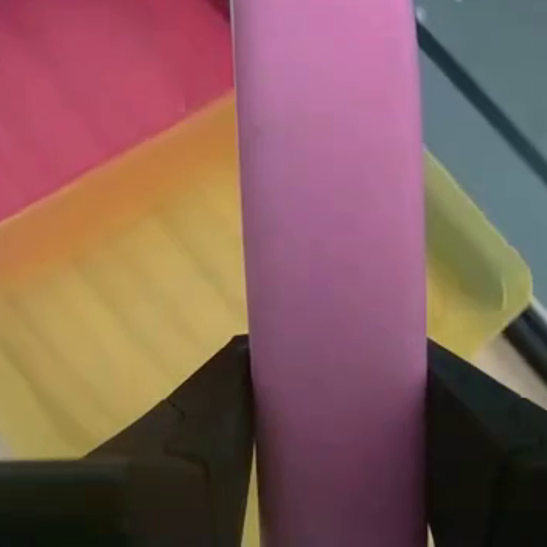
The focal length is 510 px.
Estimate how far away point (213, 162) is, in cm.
31.4
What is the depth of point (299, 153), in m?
0.081
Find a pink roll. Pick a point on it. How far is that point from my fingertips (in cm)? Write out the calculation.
Where the fingertips would meet: at (329, 356), depth ≈ 10.9 cm
Pink roll: at (327, 70), depth ≈ 8.2 cm
Forward = object depth - fingertip depth = 8.2 - 10.9 = -2.7 cm
Right of the fingertips ≈ -0.3 cm
Down from the fingertips ≈ -5.1 cm
Total distance = sqrt(forward^2 + right^2 + down^2) = sqrt((-2.7)^2 + (-0.3)^2 + (-5.1)^2) = 5.8 cm
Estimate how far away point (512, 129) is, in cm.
149.4
